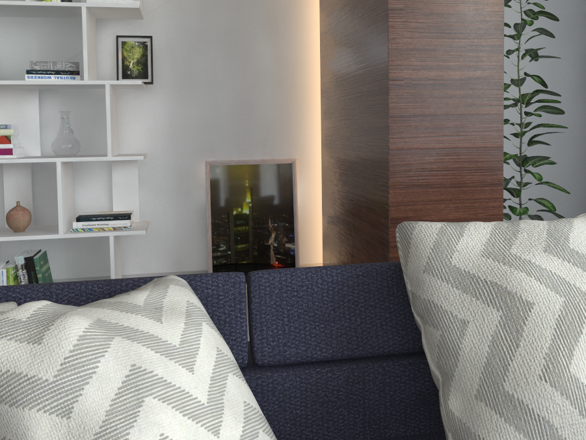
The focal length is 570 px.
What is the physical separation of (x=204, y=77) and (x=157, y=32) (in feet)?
1.11

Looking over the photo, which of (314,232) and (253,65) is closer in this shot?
(253,65)

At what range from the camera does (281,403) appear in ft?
3.44

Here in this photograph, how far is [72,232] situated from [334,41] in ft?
5.08

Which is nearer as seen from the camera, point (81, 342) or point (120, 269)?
point (81, 342)

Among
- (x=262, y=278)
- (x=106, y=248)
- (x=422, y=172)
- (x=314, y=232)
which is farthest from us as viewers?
(x=314, y=232)

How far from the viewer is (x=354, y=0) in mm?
2349

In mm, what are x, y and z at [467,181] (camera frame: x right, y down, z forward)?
(652, -144, 2136)

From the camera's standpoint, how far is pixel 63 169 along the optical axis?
2730 millimetres

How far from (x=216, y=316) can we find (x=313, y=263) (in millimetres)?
2269

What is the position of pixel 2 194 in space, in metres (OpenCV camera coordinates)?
(-1.47, -0.13, 2.93)

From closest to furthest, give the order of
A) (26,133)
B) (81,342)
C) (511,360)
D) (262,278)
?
(81,342) < (511,360) < (262,278) < (26,133)

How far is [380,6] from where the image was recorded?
6.74 feet

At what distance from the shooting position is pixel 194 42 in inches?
117

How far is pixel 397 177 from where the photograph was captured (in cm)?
208

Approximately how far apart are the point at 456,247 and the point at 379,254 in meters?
1.23

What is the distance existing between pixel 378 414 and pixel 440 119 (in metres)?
1.28

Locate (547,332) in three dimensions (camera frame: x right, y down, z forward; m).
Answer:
(0.39, 0.17, 0.90)

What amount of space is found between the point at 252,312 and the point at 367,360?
0.23 m

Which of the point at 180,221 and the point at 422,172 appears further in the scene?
the point at 180,221

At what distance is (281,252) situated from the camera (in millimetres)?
3196

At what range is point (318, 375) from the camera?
1.06m

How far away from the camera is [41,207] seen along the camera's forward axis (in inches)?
117
